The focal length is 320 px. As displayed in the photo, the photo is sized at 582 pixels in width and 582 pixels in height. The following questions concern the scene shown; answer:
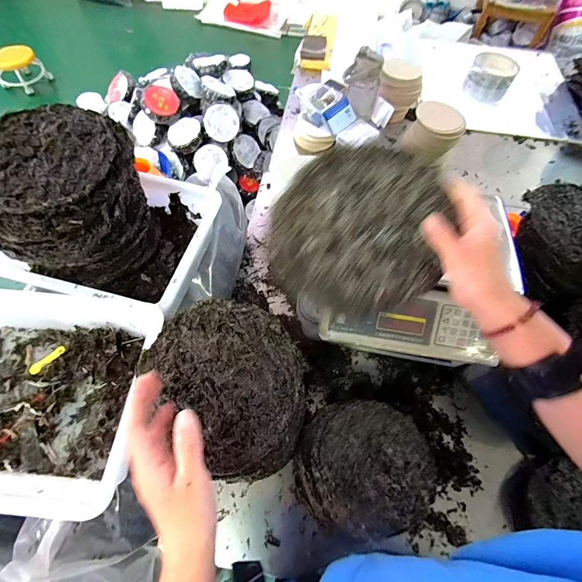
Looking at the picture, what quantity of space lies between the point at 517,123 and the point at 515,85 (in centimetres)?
14.1

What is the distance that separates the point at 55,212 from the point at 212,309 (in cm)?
25.4

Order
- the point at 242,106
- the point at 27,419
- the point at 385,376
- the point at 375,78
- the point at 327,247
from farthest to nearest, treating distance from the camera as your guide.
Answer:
1. the point at 242,106
2. the point at 375,78
3. the point at 385,376
4. the point at 27,419
5. the point at 327,247

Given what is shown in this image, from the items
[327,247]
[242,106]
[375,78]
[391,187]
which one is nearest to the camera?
[391,187]

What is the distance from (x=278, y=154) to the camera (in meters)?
1.103

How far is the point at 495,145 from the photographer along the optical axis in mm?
1153

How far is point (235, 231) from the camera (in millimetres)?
787

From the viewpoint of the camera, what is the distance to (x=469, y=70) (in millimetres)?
1294

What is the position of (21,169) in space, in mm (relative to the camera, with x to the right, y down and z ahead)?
(-371, -167, 446)

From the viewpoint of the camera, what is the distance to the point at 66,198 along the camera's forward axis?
43.3 cm

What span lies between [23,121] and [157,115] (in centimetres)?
104.8

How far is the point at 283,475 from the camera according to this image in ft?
2.100

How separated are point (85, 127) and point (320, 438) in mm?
613

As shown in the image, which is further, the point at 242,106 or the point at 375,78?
the point at 242,106

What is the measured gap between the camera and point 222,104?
138.2 centimetres

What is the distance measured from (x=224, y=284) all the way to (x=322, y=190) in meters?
0.422

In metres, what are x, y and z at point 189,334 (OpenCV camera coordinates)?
(-0.132, 0.057, 0.423)

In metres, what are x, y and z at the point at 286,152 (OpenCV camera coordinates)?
(-0.014, -0.469, 1.095)

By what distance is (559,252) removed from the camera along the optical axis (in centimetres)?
60.6

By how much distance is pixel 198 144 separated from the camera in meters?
1.444

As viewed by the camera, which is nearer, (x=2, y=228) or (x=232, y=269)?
(x=2, y=228)

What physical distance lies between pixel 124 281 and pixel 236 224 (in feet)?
1.005

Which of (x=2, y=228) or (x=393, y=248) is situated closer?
(x=393, y=248)
